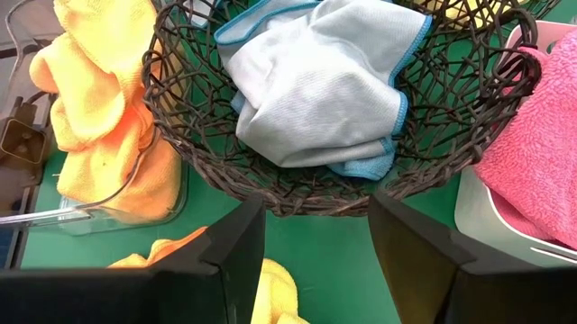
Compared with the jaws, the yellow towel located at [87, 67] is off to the left.
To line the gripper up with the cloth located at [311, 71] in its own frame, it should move 9 millimetres right and 41 millimetres up.
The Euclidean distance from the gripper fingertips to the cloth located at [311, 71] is 166 millimetres.
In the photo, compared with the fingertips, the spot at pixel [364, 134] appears higher.
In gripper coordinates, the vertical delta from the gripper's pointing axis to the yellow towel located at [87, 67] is 44 millimetres up.
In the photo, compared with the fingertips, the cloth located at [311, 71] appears higher.
